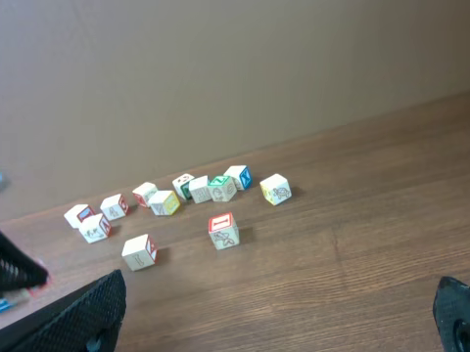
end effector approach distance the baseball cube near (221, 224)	25.9 centimetres
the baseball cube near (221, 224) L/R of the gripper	left
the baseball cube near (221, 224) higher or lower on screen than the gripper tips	higher
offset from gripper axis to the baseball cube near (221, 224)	left: 7.5 centimetres; down: 14.7 centimetres
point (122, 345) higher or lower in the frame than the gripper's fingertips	lower
